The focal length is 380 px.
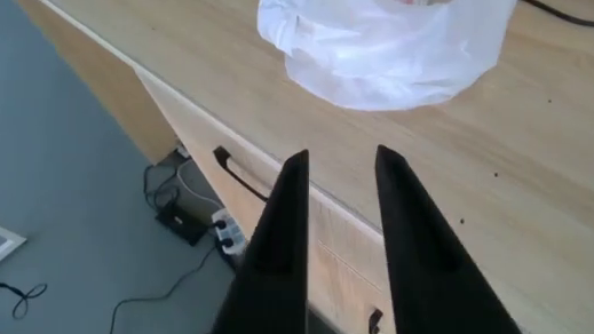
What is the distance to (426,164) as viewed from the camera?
32.3cm

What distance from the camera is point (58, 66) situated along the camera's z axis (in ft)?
6.611

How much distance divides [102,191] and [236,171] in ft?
4.096

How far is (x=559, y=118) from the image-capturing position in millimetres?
332

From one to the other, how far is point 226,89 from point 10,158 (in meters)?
1.715

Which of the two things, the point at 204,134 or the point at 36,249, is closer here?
the point at 204,134

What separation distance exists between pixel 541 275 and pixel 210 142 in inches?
15.22

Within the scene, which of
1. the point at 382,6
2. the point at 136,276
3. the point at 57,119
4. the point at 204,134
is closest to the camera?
the point at 382,6

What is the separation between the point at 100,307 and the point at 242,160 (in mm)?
1093

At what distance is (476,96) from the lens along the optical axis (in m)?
0.357

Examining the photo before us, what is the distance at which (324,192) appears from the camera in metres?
0.325

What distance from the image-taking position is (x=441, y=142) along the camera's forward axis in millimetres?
333

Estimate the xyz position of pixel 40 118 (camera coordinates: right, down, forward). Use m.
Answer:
(-1.187, -0.225, 1.814)

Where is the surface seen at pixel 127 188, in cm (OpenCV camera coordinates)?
(-66.2, 8.4, 151.3)

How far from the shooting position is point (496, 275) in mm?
263

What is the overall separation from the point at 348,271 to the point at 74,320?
1157 millimetres

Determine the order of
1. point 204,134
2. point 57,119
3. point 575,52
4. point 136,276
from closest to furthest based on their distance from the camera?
point 575,52
point 204,134
point 136,276
point 57,119

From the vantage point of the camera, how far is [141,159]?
1585mm

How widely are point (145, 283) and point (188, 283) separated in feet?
0.482

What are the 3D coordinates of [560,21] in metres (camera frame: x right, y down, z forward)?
(0.295, -0.164, 0.409)

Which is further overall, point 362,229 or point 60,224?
point 60,224

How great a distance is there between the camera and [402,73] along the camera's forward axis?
0.318 meters

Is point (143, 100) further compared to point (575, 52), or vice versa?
point (143, 100)
